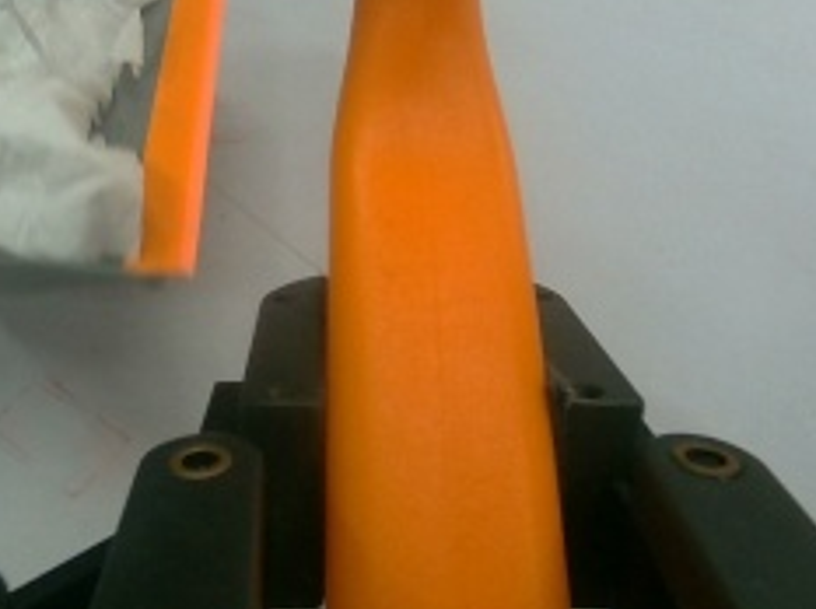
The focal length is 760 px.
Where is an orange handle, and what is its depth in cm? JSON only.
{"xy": [446, 582], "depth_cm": 7.0}
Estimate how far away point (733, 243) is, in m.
0.262
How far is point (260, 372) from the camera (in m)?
0.084
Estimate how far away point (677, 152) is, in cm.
29.4
